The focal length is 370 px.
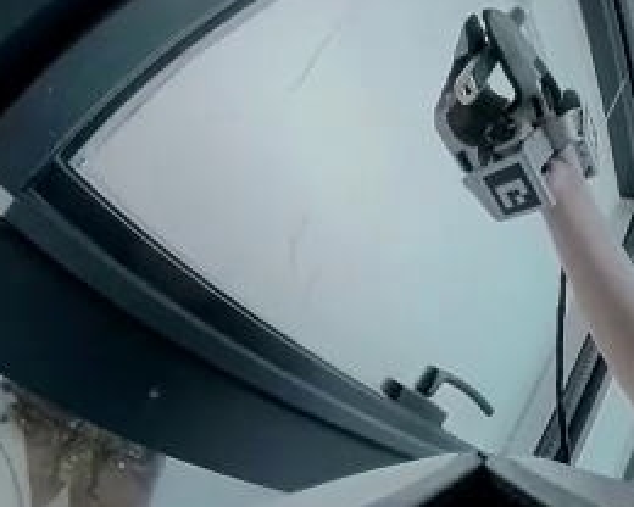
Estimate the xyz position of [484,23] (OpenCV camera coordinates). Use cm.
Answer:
(13.0, -21.2, 28.0)

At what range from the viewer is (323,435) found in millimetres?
287

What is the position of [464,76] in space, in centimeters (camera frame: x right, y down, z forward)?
(11.9, -16.2, 29.7)

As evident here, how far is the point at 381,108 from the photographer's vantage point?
35.4 cm

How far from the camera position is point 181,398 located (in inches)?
9.21

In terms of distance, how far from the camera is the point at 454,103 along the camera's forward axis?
30.3 centimetres

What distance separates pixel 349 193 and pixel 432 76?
6.64 inches

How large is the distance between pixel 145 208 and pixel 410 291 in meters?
0.27

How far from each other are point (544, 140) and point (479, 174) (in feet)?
0.22

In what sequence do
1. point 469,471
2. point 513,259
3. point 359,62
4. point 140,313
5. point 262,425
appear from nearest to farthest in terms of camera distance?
point 469,471 → point 140,313 → point 262,425 → point 359,62 → point 513,259

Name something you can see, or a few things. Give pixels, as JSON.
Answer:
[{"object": "window handle", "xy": [432, 383]}]

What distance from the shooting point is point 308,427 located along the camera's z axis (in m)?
0.28

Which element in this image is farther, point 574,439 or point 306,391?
point 574,439

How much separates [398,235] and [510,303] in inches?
10.79

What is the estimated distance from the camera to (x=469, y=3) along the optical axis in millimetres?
387

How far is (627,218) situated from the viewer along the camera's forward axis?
69.1cm

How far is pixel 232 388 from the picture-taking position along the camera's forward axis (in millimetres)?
248

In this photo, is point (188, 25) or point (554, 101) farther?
point (554, 101)
